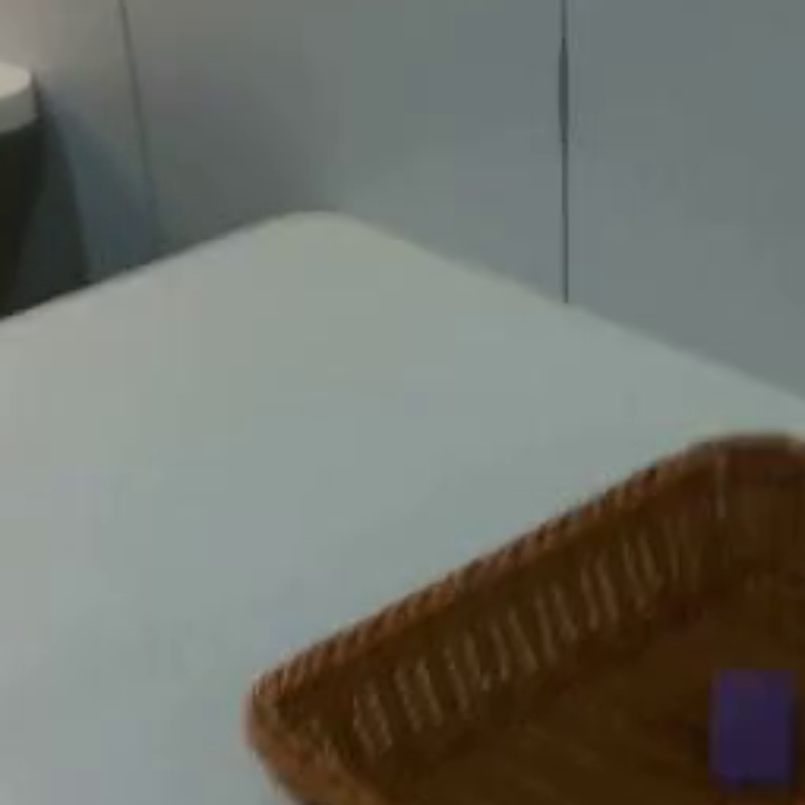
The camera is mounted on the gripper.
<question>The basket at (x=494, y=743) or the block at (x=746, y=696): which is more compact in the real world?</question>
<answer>The block.</answer>
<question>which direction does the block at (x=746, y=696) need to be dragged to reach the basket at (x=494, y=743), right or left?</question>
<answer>Left.</answer>
